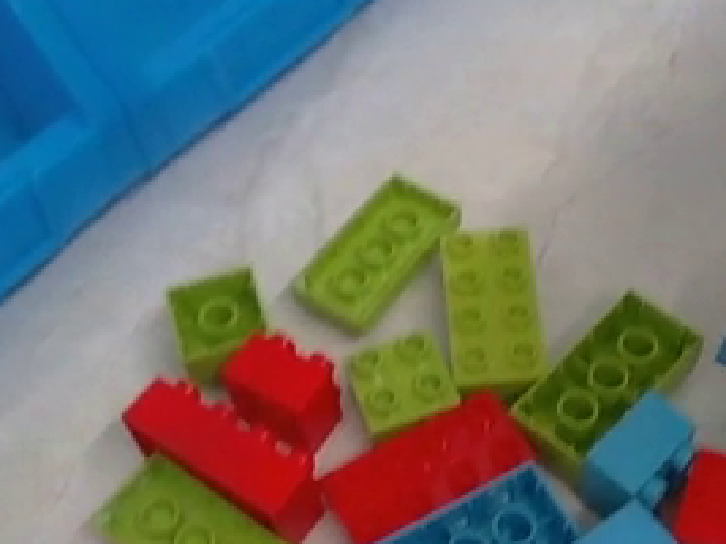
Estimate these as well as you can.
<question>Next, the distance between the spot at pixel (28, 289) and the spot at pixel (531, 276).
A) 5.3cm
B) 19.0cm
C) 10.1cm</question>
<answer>B)</answer>
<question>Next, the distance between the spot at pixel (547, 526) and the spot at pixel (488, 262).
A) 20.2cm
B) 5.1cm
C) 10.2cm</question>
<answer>C)</answer>
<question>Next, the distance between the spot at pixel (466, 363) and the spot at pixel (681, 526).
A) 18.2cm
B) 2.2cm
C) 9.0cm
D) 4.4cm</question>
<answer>C)</answer>
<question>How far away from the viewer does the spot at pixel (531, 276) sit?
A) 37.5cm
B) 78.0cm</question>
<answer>A)</answer>
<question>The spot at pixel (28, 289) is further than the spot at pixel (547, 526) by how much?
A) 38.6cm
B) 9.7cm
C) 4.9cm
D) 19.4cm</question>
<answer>B)</answer>
